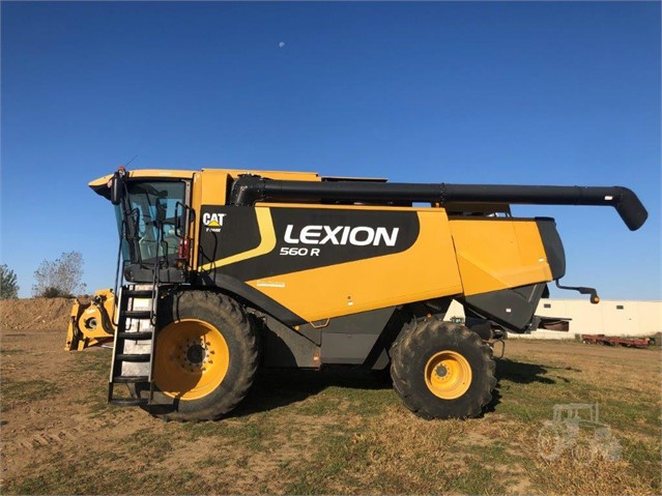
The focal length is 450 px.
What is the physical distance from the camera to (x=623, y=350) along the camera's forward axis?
83.3 ft

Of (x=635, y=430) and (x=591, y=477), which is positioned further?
(x=635, y=430)

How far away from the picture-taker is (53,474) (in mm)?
4184

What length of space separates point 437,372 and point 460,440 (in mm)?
1220

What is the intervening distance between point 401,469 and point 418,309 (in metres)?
2.95

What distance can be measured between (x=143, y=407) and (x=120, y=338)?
0.96m

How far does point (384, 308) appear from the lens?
6.53m

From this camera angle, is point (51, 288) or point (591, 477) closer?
point (591, 477)

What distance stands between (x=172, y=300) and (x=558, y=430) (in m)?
5.28

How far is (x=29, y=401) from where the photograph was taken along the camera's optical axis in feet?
22.0

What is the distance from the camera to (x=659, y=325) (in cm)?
3359

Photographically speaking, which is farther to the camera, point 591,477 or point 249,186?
point 249,186

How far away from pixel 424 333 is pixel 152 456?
3.69 m

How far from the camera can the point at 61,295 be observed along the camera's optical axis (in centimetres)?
3550

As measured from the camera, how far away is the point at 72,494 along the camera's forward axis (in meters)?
3.82

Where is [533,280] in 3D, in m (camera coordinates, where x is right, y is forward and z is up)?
(3.19, 7.09, -0.51)

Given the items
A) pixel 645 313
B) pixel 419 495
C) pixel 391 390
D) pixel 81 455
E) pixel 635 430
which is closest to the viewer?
pixel 419 495

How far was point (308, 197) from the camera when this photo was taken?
6.63 meters

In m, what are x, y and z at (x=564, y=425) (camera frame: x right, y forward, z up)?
(3.11, 5.98, -2.36)

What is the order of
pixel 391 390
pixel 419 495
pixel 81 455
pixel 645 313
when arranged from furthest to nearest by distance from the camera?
pixel 645 313, pixel 391 390, pixel 81 455, pixel 419 495

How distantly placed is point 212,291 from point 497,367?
7.85 m

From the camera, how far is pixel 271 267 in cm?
641

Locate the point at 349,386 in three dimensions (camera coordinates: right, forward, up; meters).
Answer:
(0.34, 8.06, -2.50)
